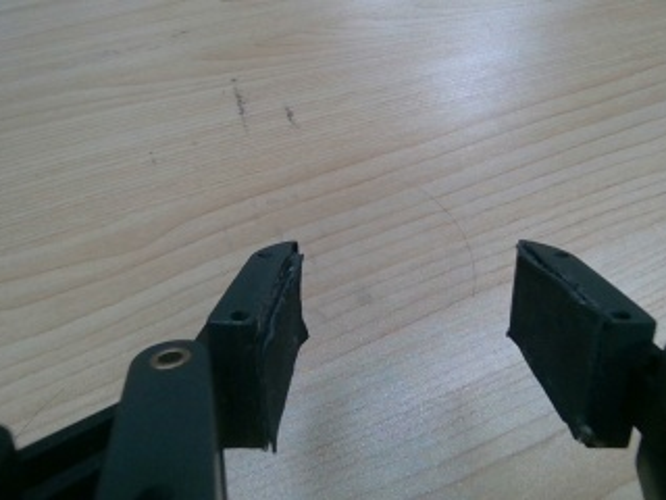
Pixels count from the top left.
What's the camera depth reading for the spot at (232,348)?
about 7.4 cm
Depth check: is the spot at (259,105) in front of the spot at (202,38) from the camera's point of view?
yes
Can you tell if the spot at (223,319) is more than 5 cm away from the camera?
yes
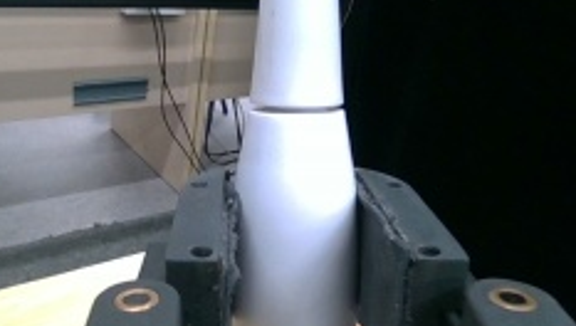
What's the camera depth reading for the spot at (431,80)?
about 118.4 cm
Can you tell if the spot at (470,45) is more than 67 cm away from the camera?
yes
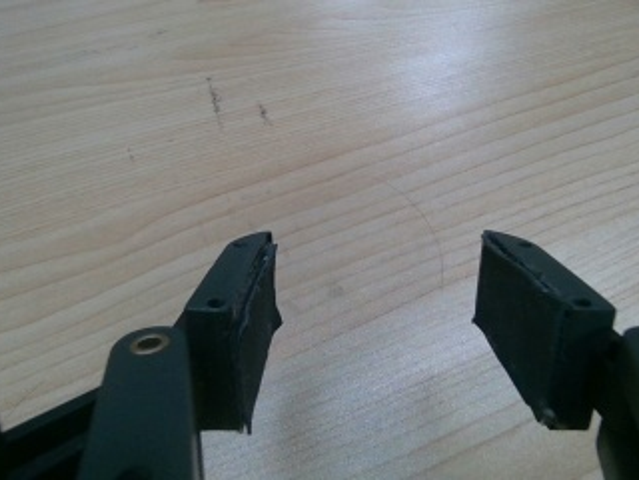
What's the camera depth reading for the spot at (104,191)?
about 18.9 cm
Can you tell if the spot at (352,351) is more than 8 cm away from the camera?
yes
